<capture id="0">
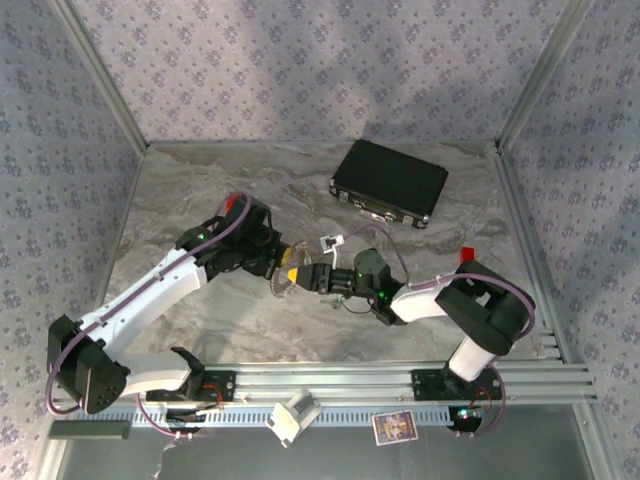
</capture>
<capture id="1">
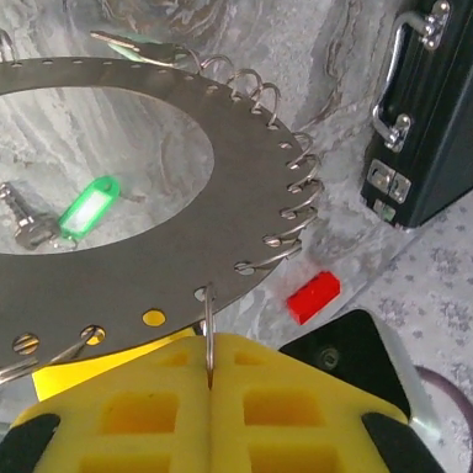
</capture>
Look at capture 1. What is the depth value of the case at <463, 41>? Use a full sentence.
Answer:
The camera sees the case at <463, 41> at a depth of 33.2 centimeters.
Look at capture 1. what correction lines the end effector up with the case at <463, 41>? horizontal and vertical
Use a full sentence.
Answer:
Before approaching the case at <463, 41>, the arm must first move 17.9 centimeters to the right and 1.4 centimeters up.
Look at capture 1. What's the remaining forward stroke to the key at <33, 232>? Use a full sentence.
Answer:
Moving straight along its axis, the tool tip reaches the level of the key at <33, 232> after 17.1 centimeters.
